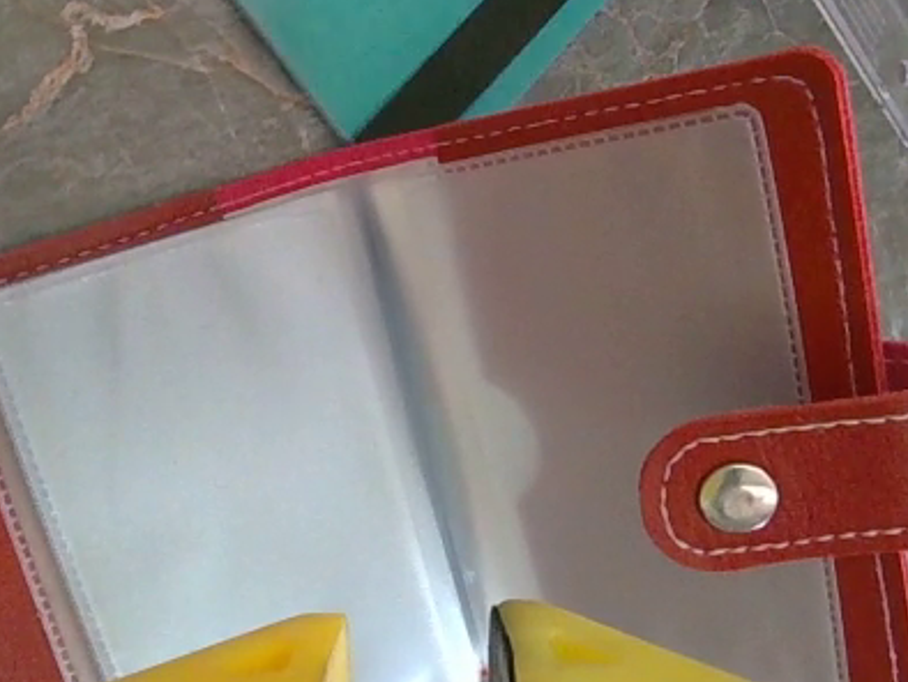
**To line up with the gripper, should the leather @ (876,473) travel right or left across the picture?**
left

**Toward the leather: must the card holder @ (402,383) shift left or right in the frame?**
right

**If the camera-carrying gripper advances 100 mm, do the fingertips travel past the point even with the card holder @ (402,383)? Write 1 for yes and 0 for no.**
1

